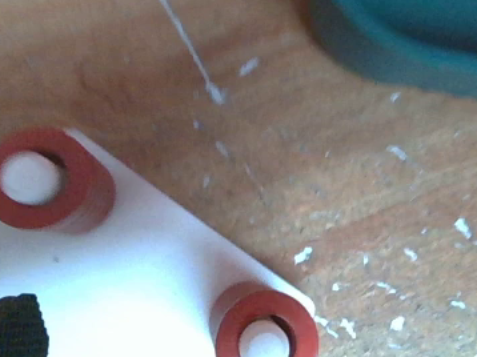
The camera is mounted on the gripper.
Operator: The white plate at (119, 331) — how far ahead of the fingertips along the approach axis?
Robot: 6.7 cm
Operator: Determine the vertical component, in the gripper camera image, of the white plate at (119, 331)'s offset from the gripper's pointing line.
Robot: down by 7.3 cm
Operator: gripper has to go right for the white plate at (119, 331)? (yes/no)
Robot: no
